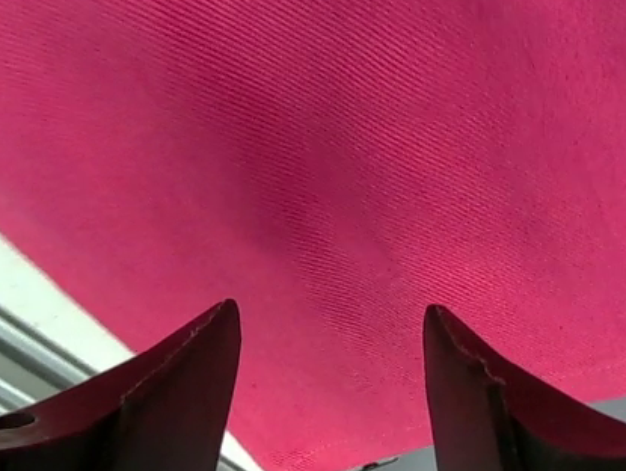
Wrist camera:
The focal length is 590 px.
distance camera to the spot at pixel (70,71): 15.1 centimetres
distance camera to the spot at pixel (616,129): 14.1 centimetres
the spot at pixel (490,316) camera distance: 18.6 centimetres
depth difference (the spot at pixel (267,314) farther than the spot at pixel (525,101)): 5.9 centimetres
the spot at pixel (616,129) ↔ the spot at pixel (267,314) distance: 11.9 centimetres
